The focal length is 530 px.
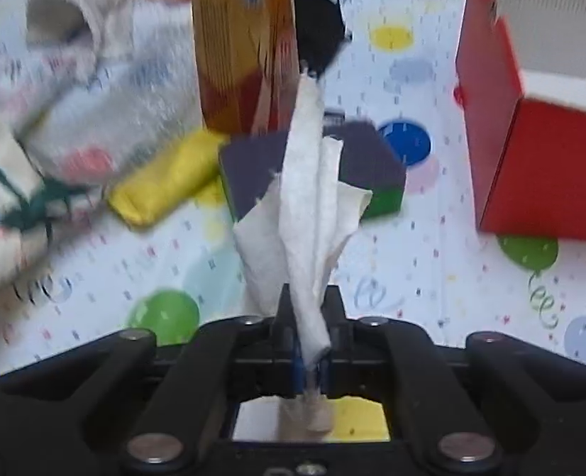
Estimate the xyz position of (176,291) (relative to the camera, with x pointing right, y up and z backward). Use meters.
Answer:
(-0.067, -0.032, -0.302)

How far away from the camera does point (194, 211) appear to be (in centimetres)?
34.3

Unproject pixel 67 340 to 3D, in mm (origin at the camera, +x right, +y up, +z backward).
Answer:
(-129, -61, -283)

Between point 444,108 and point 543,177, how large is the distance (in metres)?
0.15

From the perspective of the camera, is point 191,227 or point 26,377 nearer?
point 26,377

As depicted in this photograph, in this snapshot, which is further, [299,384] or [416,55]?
[416,55]

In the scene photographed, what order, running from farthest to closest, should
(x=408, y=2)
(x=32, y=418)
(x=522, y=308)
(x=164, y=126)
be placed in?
(x=408, y=2) → (x=164, y=126) → (x=522, y=308) → (x=32, y=418)

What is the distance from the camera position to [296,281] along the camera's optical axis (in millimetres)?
111

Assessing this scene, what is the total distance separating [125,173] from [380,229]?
0.18 metres

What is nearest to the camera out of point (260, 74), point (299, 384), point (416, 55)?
point (299, 384)

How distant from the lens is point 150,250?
323 mm

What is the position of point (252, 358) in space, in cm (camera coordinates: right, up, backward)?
(-0.7, -2.2, -9.4)

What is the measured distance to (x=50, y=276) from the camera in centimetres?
31.1

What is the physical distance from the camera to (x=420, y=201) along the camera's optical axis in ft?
1.12

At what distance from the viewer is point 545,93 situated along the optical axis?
0.41m

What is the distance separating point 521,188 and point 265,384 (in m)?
0.23

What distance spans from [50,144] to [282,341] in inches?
14.26

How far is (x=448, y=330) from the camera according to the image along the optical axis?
279 mm

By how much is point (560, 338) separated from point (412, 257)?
102mm

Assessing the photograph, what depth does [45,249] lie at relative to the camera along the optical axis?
324 mm

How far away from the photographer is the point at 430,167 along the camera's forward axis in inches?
14.16

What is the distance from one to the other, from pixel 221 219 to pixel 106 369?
26.0cm

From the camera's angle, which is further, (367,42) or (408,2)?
(408,2)
